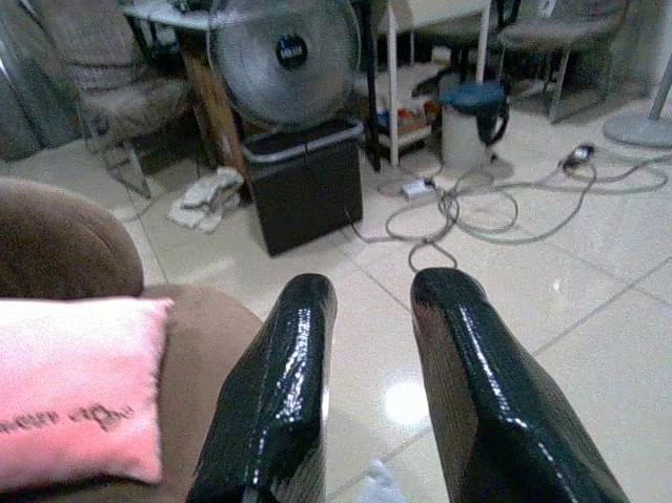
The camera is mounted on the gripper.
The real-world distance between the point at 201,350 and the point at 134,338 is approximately 11.6 cm.
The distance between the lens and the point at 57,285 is 70.8 cm.
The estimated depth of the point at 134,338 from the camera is 56.6 cm.
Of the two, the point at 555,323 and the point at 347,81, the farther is the point at 347,81.
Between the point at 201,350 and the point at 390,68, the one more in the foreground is the point at 201,350.
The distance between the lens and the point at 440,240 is 140.8 cm.
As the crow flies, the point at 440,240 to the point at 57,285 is 106.4 cm.
